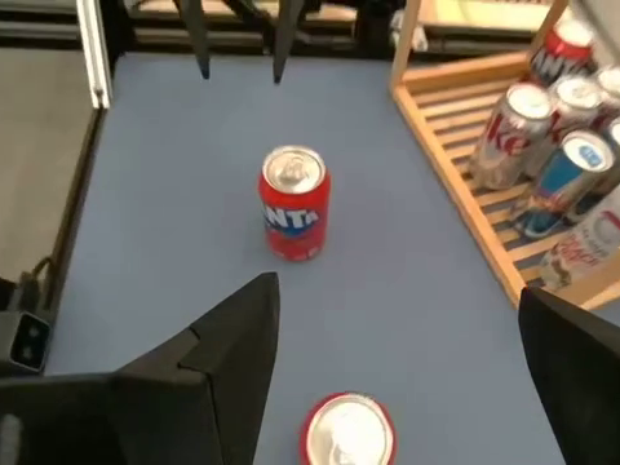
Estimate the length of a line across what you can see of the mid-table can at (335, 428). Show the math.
Physical span ≈ 5.8 cm
Opposite edges: (302, 428), (393, 428)
Apparent span = 393 - 302 = 91 px
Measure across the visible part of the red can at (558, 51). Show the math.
Physical span ≈ 6.0 cm
Opposite edges: (544, 43), (584, 66)
Apparent span = √((584 - 544)² + (66 - 43)²) = 46 px
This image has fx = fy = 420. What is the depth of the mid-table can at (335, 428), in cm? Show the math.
Distance from the camera = focal length · physical span / apparent span = 420 · 5.8 / 91 = 26.8 cm
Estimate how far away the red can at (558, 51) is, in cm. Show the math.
Distance from the camera = focal length · physical span / apparent span = 420 · 6.0 / 46 = 54.8 cm
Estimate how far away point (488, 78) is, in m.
0.65
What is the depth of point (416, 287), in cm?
46.1
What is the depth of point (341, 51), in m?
0.63
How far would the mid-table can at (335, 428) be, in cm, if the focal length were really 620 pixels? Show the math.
Distance from the camera = focal length · physical span / apparent span = 620 · 5.8 / 91 = 39.5 cm
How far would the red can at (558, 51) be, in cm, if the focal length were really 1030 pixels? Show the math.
Distance from the camera = focal length · physical span / apparent span = 1030 · 6.0 / 46 = 134.3 cm
